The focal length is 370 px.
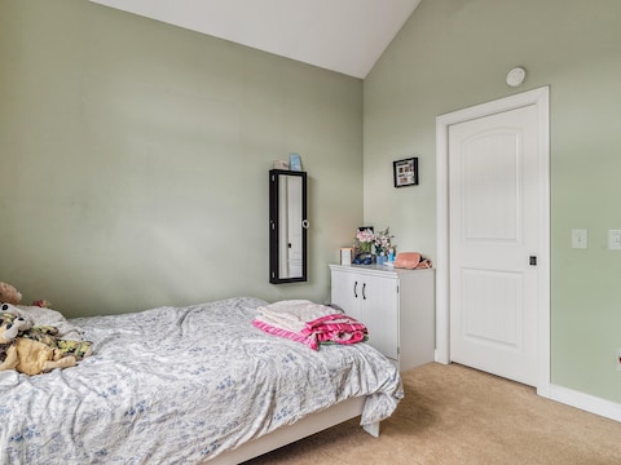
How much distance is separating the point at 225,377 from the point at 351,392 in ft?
2.23

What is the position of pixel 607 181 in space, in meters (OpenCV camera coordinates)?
(1.84, -0.32, 2.49)

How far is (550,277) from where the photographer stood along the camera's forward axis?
2728 millimetres

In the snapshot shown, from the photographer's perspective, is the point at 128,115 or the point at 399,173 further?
the point at 399,173

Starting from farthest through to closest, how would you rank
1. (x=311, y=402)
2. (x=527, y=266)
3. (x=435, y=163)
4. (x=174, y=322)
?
(x=435, y=163) → (x=527, y=266) → (x=174, y=322) → (x=311, y=402)

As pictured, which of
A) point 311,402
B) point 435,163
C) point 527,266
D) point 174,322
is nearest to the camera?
point 311,402

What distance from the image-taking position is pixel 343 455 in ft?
6.30

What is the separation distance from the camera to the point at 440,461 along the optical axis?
191 centimetres

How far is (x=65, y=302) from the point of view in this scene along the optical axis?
7.78 feet

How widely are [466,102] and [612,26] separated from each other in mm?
948

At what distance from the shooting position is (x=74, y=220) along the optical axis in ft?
7.88

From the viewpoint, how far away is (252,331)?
2.13 m

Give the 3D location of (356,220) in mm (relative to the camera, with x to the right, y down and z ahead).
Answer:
(469, -128, 3955)

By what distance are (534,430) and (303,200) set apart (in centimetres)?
231

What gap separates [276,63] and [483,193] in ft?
6.94

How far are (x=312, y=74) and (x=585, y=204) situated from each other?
97.2 inches

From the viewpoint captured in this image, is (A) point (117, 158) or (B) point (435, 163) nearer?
(A) point (117, 158)

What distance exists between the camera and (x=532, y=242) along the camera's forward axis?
2.86 meters

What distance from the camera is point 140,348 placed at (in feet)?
5.89

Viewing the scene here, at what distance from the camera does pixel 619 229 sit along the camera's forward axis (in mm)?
2438

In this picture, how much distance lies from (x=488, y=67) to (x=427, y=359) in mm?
2460

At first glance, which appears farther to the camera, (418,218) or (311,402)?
(418,218)

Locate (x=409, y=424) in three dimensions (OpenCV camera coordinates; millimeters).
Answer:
(579, 1143, 2262)
